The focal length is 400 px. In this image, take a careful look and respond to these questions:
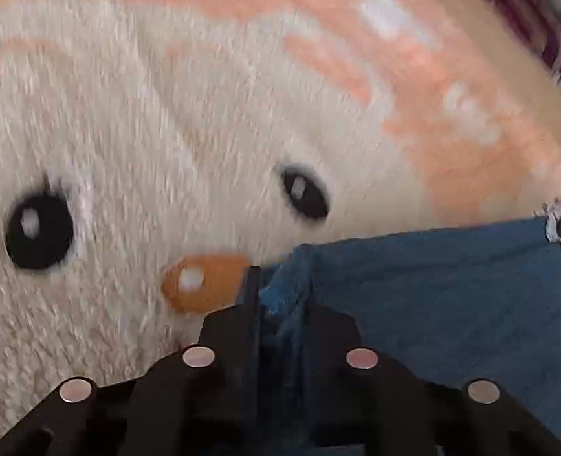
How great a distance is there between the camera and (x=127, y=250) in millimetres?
128

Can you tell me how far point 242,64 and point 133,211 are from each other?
11.0 centimetres

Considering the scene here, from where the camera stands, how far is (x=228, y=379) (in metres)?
0.079

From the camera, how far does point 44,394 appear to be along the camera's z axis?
0.093 m

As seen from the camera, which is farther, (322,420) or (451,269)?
(451,269)

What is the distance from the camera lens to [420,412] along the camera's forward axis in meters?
0.066

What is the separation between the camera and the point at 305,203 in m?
0.180

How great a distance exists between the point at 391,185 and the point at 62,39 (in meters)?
0.188

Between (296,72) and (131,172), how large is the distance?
12.6cm

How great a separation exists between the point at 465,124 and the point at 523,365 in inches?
8.23

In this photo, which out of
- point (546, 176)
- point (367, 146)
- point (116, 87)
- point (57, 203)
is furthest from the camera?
point (546, 176)

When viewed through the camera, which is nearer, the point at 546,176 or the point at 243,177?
the point at 243,177

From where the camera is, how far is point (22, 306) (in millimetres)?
101

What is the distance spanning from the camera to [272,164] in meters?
0.181

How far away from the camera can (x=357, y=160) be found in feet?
0.693

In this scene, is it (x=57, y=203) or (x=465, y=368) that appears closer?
(x=57, y=203)

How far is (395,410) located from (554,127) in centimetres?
64.6

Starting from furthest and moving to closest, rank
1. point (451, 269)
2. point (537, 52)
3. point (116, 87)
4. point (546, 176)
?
point (537, 52) → point (546, 176) → point (451, 269) → point (116, 87)

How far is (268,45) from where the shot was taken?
22.2 centimetres

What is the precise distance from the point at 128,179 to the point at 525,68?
807mm

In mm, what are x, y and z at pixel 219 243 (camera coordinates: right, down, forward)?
(-23, 6, 148)

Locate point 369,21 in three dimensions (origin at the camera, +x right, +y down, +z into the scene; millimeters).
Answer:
(80, -183, 316)

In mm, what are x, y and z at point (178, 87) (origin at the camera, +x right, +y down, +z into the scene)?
(-48, -64, 172)
